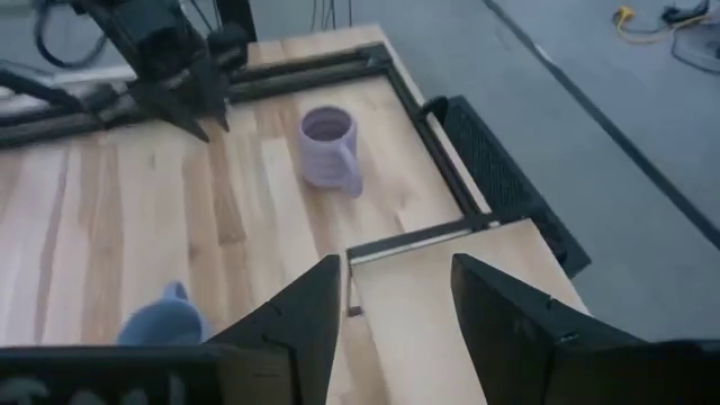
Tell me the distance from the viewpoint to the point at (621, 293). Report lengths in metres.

From where the picture was taken, the point at (621, 293) is about 1.385 m away.

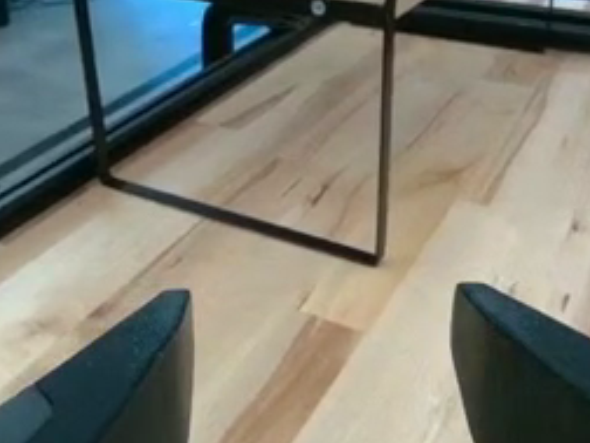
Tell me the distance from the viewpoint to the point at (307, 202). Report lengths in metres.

From where the picture was taken, the point at (307, 202) is about 0.493 m away.

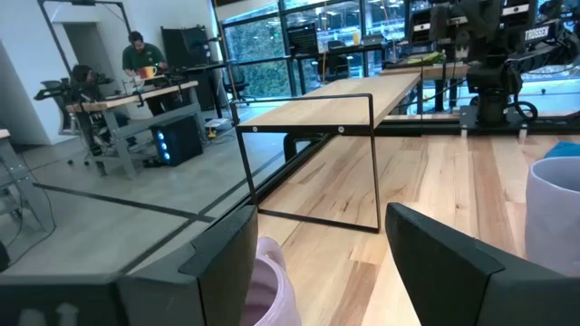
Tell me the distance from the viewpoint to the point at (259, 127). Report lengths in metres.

From where the picture was taken, the point at (259, 127) is about 0.411 m away.

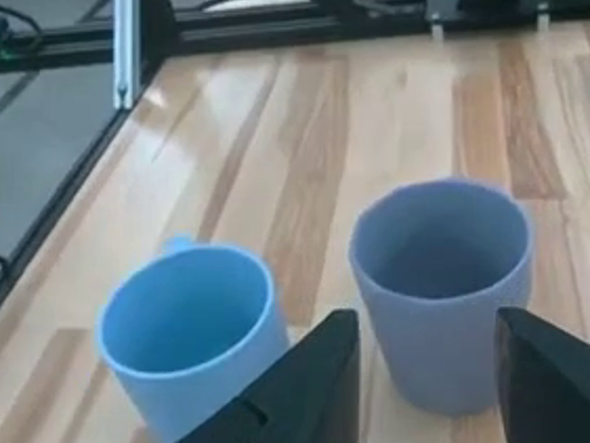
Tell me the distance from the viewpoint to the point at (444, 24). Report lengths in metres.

From where the picture was taken, the point at (444, 24) is about 0.690 m away.

